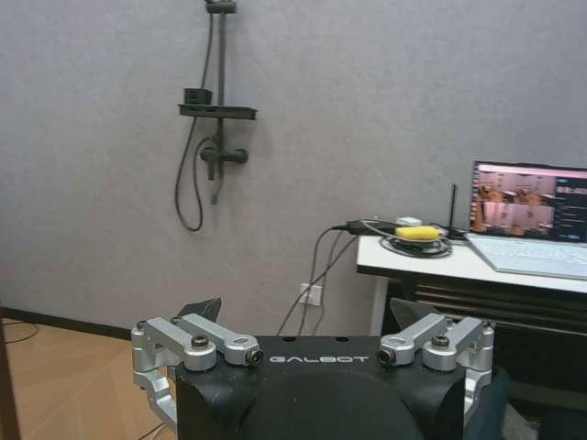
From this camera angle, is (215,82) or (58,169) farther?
(58,169)

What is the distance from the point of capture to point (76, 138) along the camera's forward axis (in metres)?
1.316

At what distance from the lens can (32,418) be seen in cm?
107.0

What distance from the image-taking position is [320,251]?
1.218 metres

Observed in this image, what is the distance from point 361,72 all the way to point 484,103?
1.351 feet

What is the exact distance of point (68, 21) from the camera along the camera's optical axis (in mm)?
1229

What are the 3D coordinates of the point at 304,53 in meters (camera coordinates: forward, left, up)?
(1.090, -0.049, 0.578)

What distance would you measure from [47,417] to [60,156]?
39.58 inches

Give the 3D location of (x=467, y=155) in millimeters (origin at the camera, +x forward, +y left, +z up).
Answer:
(1057, -597, 216)

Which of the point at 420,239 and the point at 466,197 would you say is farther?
the point at 466,197

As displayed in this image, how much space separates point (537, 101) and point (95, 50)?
1.600 metres

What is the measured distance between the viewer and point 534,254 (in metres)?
0.835

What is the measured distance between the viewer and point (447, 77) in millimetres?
1023

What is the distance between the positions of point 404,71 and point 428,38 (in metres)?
0.118

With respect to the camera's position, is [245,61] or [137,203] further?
[137,203]

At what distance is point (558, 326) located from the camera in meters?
0.727

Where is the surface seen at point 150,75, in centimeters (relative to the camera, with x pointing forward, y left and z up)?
(120.9, 54.2, 55.7)

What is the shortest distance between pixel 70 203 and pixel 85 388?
0.770m

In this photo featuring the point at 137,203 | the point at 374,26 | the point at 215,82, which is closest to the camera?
the point at 374,26

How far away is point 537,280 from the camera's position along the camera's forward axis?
71.9 cm

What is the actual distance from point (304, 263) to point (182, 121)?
0.734 m

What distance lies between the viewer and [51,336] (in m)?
1.459

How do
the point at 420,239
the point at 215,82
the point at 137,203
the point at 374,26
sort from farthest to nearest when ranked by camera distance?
the point at 137,203, the point at 215,82, the point at 374,26, the point at 420,239
